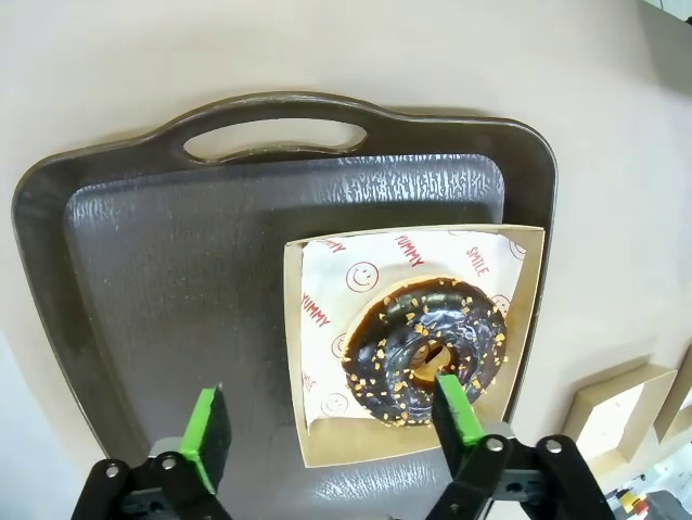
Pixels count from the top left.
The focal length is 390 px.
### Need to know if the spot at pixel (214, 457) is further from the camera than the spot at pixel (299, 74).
no

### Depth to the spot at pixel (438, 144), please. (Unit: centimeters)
19.3

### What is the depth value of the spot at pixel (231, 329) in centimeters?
21.9

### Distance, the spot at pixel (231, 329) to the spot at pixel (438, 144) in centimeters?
15.3

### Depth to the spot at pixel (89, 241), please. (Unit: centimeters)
18.7

